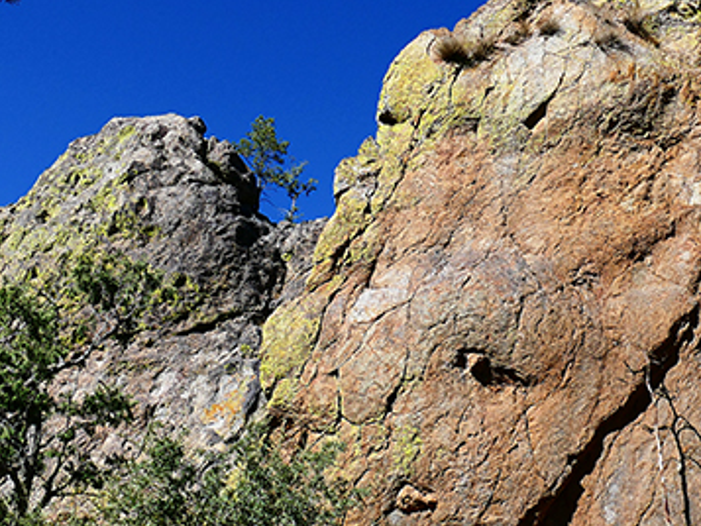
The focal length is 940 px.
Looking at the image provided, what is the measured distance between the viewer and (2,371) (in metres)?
18.6

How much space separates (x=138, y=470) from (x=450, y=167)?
7.98 metres

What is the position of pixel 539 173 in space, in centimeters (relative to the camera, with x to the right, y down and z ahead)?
(363, -173, 1774)

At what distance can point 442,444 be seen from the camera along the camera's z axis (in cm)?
1585

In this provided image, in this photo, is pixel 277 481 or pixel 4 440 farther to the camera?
pixel 4 440

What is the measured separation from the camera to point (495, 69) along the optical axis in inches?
758

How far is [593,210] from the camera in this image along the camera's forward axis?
1711cm

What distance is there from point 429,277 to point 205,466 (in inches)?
199

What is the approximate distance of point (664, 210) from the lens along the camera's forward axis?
54.9ft

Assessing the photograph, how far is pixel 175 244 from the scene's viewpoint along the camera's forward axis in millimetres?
23656

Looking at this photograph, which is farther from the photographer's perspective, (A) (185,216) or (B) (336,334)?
(A) (185,216)

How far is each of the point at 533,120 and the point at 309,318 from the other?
5900 millimetres

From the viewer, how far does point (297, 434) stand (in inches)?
682

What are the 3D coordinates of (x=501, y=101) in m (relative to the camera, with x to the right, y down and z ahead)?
(3.06, -3.30, 18.77)

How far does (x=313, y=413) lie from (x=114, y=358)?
21.2 feet

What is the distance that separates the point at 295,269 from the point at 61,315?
539 cm

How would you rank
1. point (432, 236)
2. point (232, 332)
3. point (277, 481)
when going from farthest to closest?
point (232, 332) > point (432, 236) > point (277, 481)

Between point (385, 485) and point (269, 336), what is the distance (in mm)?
4630

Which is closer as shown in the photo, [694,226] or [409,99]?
[694,226]

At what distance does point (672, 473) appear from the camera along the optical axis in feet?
48.4

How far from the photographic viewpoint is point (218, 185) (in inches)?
990

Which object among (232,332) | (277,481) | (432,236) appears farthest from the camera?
(232,332)

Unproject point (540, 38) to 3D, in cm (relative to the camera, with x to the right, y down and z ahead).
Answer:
(398, -473, 1924)
